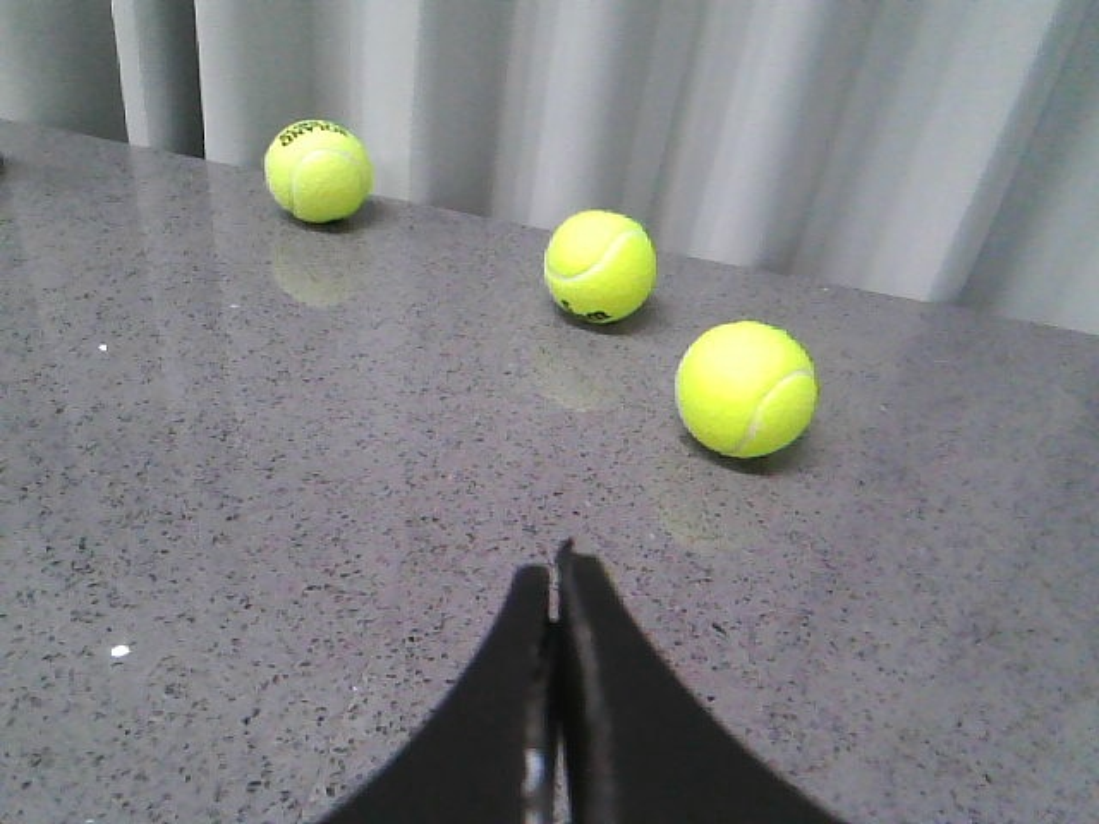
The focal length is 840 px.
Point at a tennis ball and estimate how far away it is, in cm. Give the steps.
Position in the image: (746, 378)
Edges: (675, 389), (816, 389)
Apparent size = 816 - 675 = 141 px
Actual size: about 6.6 cm
Distance from the camera = focal length * actual size / apparent size = 840 * 6.6 / 141 = 39.3 cm
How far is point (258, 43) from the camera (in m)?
0.613
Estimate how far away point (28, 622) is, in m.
0.288
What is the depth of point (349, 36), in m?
0.605
